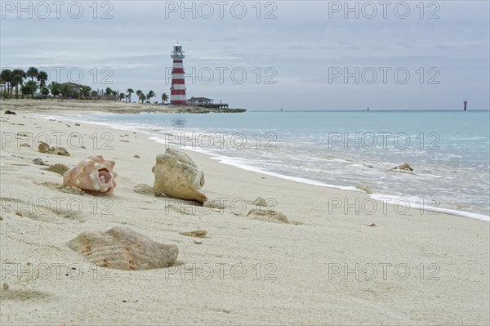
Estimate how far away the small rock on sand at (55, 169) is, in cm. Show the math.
Edge pixels: (45, 169), (69, 168)
Actual size ≈ 29.0 cm
Size in pixels = sqrt((69 - 45)^2 + (169 - 168)^2) = 24 px
Focal length ≈ 520 px
Distance = focal length * actual size / size in pixels = 520 * 29.0 / 24 = 628.3 cm
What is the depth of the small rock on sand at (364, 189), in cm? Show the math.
Edge pixels: (357, 185), (372, 192)
Actual size ≈ 27.2 cm
Size in pixels = sqrt((372 - 357)^2 + (192 - 185)^2) = 17 px
Distance = focal length * actual size / size in pixels = 520 * 27.2 / 17 = 832.0 cm
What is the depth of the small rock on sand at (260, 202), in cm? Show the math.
Edge pixels: (252, 201), (267, 203)
Actual size ≈ 17.8 cm
Size in pixels = sqrt((267 - 252)^2 + (203 - 201)^2) = 15 px
Distance = focal length * actual size / size in pixels = 520 * 17.8 / 15 = 617.1 cm
